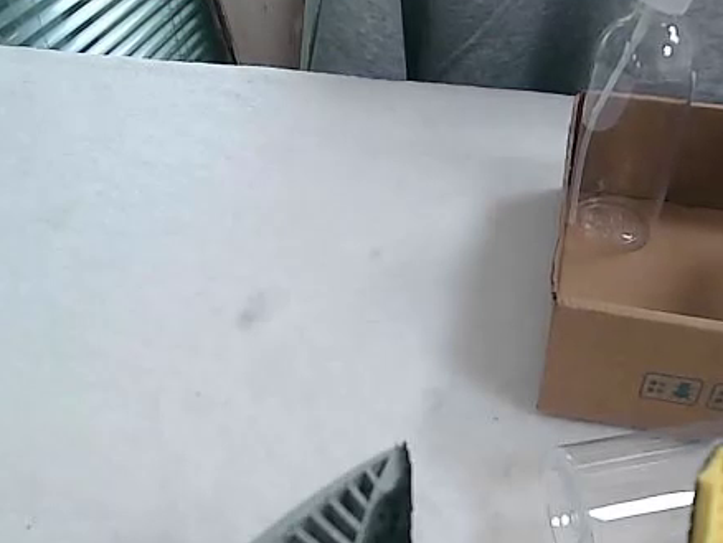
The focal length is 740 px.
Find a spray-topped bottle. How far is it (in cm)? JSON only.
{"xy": [641, 83], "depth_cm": 31.6}
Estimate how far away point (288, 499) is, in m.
0.263
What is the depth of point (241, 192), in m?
0.393
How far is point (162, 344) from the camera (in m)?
0.317
